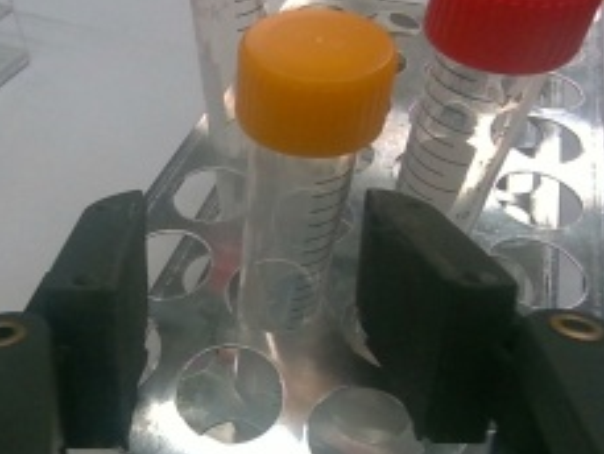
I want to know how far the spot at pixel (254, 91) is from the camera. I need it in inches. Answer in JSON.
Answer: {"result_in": 2.9}
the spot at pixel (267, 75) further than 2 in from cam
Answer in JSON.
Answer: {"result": true}
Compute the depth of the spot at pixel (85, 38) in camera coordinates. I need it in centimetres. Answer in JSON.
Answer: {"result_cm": 32.6}
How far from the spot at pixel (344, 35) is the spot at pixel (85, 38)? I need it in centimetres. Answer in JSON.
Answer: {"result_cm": 29.6}
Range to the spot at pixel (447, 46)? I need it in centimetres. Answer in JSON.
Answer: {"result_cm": 8.3}
